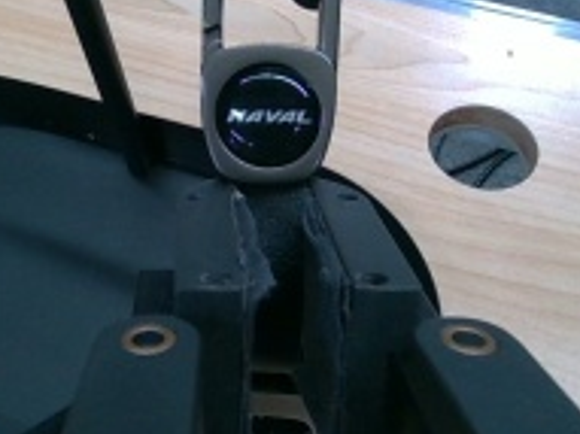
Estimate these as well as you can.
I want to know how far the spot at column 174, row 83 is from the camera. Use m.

0.342 m

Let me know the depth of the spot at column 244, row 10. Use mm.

372 mm

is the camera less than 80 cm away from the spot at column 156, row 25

Yes

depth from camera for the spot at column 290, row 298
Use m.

0.091 m

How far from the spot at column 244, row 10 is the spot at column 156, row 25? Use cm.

5.1 cm

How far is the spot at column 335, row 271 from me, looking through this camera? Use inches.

3.2 in

